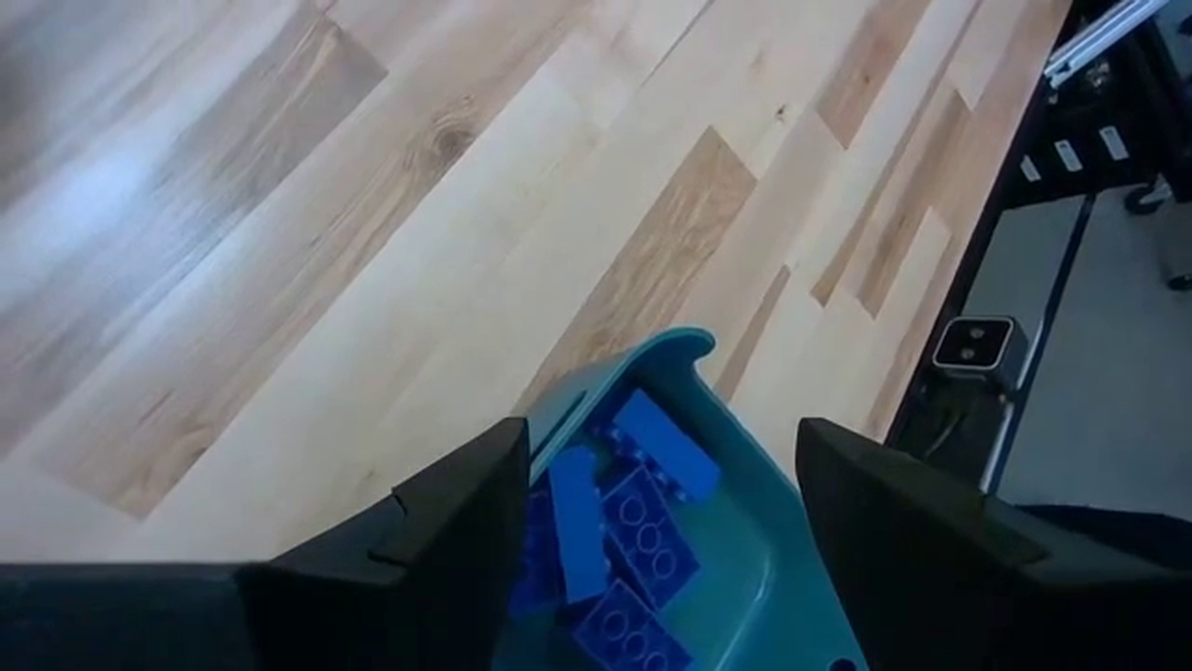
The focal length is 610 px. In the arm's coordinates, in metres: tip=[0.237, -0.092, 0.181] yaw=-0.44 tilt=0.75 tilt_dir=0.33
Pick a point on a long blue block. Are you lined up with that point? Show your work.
Long blue block: pixel (643, 431)
Spot straight below the gripper: (399, 435)
Offset right in the picture ≈ 0.094 m
Offset up in the picture ≈ 0.002 m
Picture right, in the arm's axes = (cos(yaw), sin(yaw)) = (cos(-0.44), sin(-0.44)) = (0.905, -0.426)
Picture up, in the arm's axes = (-sin(yaw), cos(yaw)) = (0.426, 0.905)
Move = offset right · picture right + offset up · picture up = 0.094 · (0.905, -0.426) + 0.002 · (0.426, 0.905) = (0.086, -0.038) m
Target = tip + move = (0.237, -0.092) + (0.086, -0.038) = (0.323, -0.130) m
Distance to move = √(0.086² + (-0.038)²) = 0.094 m
Lined up (within 0.02 m)? 0.094 ≥ 0.02, so no
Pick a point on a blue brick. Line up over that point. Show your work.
Blue brick: pixel (652, 552)
Spot straight below the gripper: (399, 435)
Offset right in the picture ≈ 0.107 m
Offset up in the picture ≈ -0.053 m
Picture right, in the arm's axes = (cos(yaw), sin(yaw)) = (cos(-0.44), sin(-0.44)) = (0.905, -0.426)
Picture up, in the arm's axes = (-sin(yaw), cos(yaw)) = (0.426, 0.905)
Move = offset right · picture right + offset up · picture up = 0.107 · (0.905, -0.426) + (-0.053) · (0.426, 0.905) = (0.074, -0.094) m
Target = tip + move = (0.237, -0.092) + (0.074, -0.094) = (0.311, -0.186) m
Distance to move = √(0.074² + (-0.094)²) = 0.120 m
Already lined up (within 0.02 m)? 0.120 ≥ 0.02, so no
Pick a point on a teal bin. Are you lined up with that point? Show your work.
Teal bin: pixel (755, 616)
Spot straight below the gripper: (399, 435)
Offset right in the picture ≈ 0.191 m
Offset up in the picture ≈ -0.098 m
Picture right, in the arm's axes = (cos(yaw), sin(yaw)) = (cos(-0.44), sin(-0.44)) = (0.905, -0.426)
Picture up, in the arm's axes = (-sin(yaw), cos(yaw)) = (0.426, 0.905)
Move = offset right · picture right + offset up · picture up = 0.191 · (0.905, -0.426) + (-0.098) · (0.426, 0.905) = (0.131, -0.170) m
Target = tip + move = (0.237, -0.092) + (0.131, -0.170) = (0.368, -0.262) m
Distance to move = √(0.131² + (-0.170)²) = 0.215 m
Lined up (within 0.02 m)? 0.215 ≥ 0.02, so no
